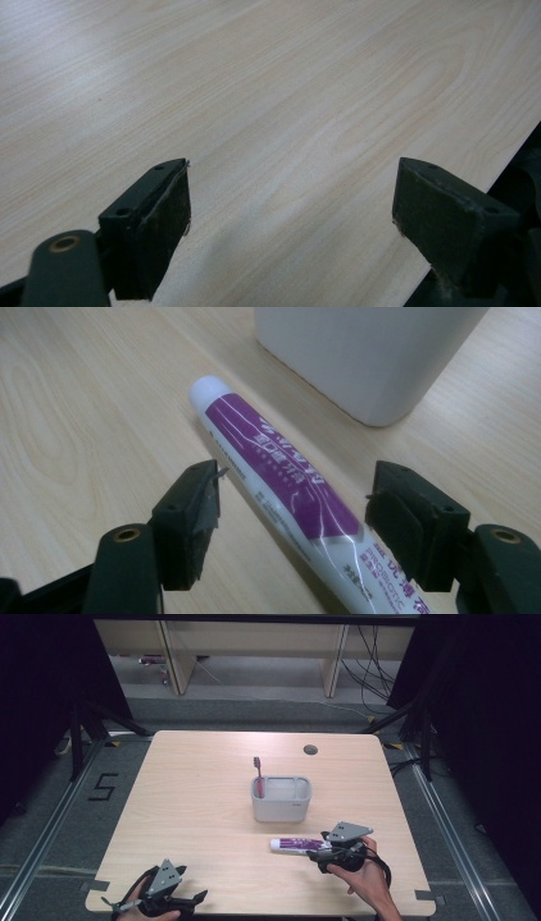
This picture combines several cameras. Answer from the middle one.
the tube at (281, 480) depth from viewpoint: 14.9 cm
farther target (the spot at (261, 356), the spot at (248, 481)): the spot at (261, 356)
straight-line distance the tube at (281, 480) to the spot at (74, 451): 13.8 cm
real distance the spot at (261, 356) to the spot at (353, 375): 8.9 cm
